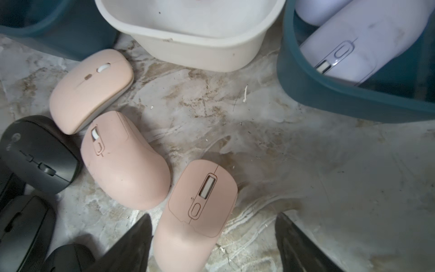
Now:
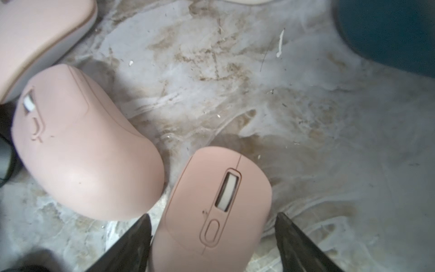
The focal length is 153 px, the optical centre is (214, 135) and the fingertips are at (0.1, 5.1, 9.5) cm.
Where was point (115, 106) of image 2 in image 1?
[141, 135]
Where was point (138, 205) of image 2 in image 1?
[153, 197]
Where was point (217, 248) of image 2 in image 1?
[198, 220]
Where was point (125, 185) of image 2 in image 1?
[146, 183]
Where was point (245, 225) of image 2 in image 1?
[218, 208]
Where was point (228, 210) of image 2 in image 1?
[207, 198]
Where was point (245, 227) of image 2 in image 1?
[217, 209]
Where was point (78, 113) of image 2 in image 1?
[122, 139]
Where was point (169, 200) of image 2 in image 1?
[172, 192]
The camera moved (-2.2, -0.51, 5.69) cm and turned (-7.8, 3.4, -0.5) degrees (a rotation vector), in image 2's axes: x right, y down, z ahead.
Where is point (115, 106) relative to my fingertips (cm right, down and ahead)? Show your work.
Same point in image 1: (141, 135)
Lens distortion: small
Without the rotation = (141, 135) rotated by (7.8, -3.4, 0.5) degrees = (129, 113)
Disparity in x = 129 - 115 = 14 px
Pixels from centre = 129 - 214 = -85 px
Depth = (focal length * move right - pixels from centre * move ahead) / disparity = (153 * (-2.2) - (-85) * 5.69) / 14 = (-336.6 - (-483.65)) / 14 = 147.05 / 14 = 10.5 cm
Right of the camera: about -6.8 cm
Down from the camera: about -1.8 cm
From the fingertips = (right, down, depth) - fingertips = (-6.8, -1.8, 10.5) - (0.1, 5.1, 9.5) = (-6.9, -6.9, 1.0) cm
Between the fingers? no
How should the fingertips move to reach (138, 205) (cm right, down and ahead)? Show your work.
Same point in image 1: (153, 197)
Lens distortion: small
Without the rotation = (153, 197) rotated by (7.8, -3.4, 0.5) degrees = (145, 175)
Disparity in y = 175 - 205 = -30 px
Pixels from centre = 175 - 135 = 40 px
Depth = (focal length * move down - pixels from centre * move ahead) / disparity = (153 * (-0.51) - 40 * 5.69) / (-30) = (-78.03 - 227.6) / (-30) = -305.63 / (-30) = 10.2 cm
Right of the camera: about -5.1 cm
Down from the camera: about 4.4 cm
From the fingertips = (right, down, depth) - fingertips = (-5.1, 4.4, 10.2) - (0.1, 5.1, 9.5) = (-5.2, -0.7, 0.7) cm
Between the fingers? no
